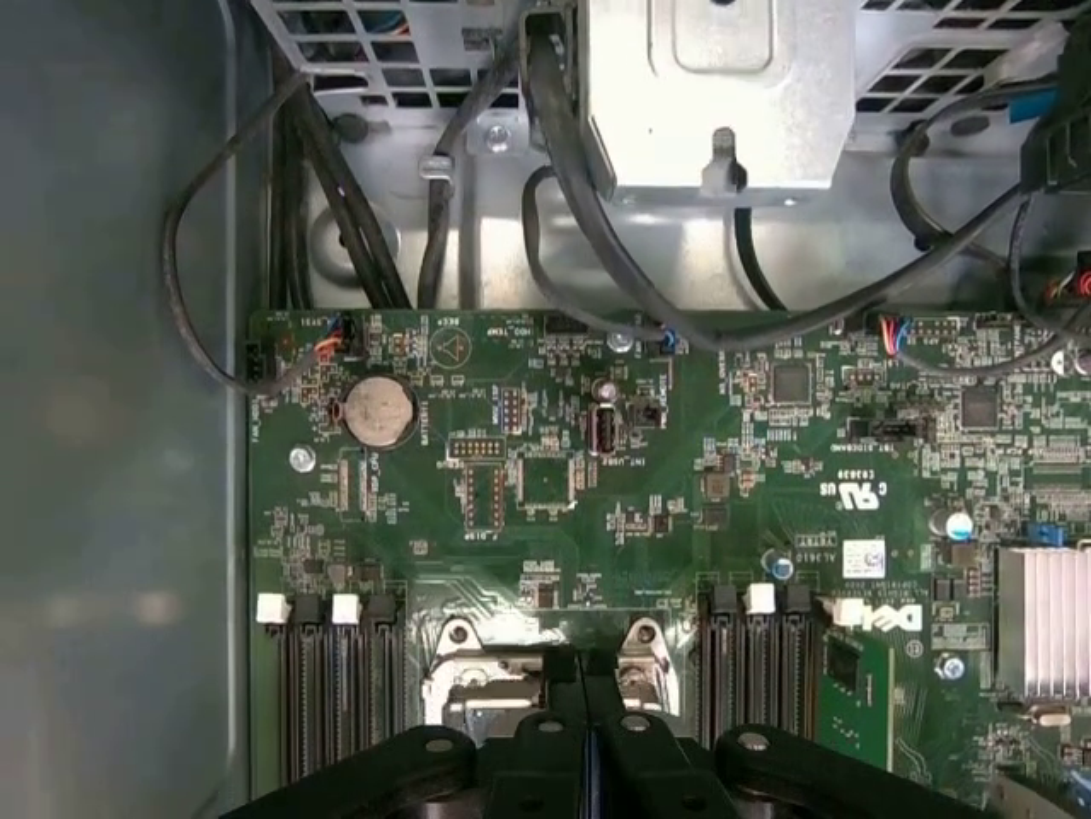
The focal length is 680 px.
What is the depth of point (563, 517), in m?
0.202
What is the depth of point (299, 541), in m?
0.200
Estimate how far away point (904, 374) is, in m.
0.204
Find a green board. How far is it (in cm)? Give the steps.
Pixel: (740, 464)
Edges: (249, 472), (994, 576)
Size in pixels = √((994 - 249)² + (576 - 472)²) = 752 px
Actual size ≈ 22.7 cm
Distance = focal length · actual size / size in pixels = 680 · 22.7 / 752 = 20.5 cm
